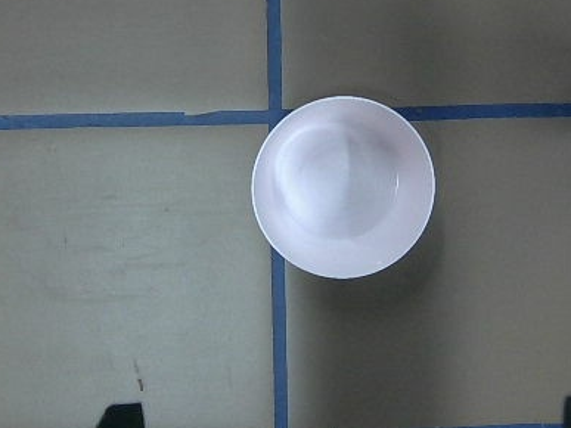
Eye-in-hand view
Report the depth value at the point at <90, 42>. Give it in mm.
Maybe 470 mm.
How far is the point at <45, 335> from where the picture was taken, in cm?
50.7 cm from the camera.
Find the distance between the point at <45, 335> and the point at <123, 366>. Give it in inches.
That's roughly 2.4 in.
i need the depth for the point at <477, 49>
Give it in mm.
The point at <477, 49> sits about 469 mm away.
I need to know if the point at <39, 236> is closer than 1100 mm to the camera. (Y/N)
Y
